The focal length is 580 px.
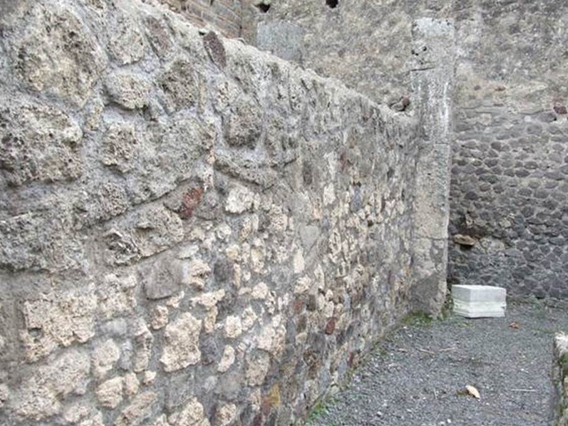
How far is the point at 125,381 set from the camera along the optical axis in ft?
5.62

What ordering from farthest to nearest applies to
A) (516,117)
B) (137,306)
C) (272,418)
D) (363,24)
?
1. (363,24)
2. (516,117)
3. (272,418)
4. (137,306)

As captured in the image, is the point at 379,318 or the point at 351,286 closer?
the point at 351,286

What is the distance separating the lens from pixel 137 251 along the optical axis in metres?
1.75

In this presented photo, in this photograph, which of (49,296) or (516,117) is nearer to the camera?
(49,296)

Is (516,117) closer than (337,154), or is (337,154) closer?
(337,154)

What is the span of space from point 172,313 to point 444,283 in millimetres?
4196

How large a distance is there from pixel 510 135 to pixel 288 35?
411 cm

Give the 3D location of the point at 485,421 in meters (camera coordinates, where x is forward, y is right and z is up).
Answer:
(3.41, 1.19, -1.23)

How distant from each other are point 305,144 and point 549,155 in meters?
5.08

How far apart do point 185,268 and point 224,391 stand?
599 millimetres

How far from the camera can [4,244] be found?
1.32 metres

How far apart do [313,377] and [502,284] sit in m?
4.68

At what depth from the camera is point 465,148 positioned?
7.39 metres

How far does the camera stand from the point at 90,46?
153 cm

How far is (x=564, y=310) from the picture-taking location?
6701mm

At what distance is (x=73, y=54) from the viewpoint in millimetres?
1477

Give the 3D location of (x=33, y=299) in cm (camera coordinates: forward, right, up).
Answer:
(140, -60, -21)

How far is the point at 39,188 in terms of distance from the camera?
4.59ft

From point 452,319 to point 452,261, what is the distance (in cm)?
191

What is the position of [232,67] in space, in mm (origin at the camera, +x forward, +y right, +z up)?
(2207, -196, 550)

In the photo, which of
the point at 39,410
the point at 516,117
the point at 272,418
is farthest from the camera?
the point at 516,117

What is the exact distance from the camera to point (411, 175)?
5.38 meters
